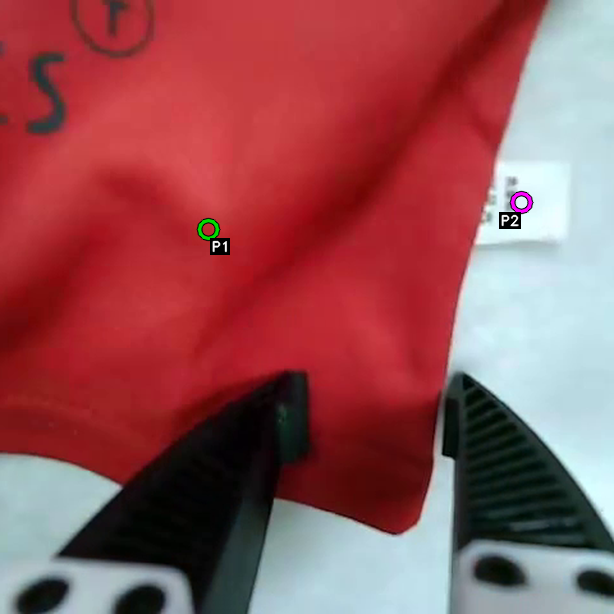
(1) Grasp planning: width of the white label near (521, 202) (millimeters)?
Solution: My estimate is 16 millimeters.
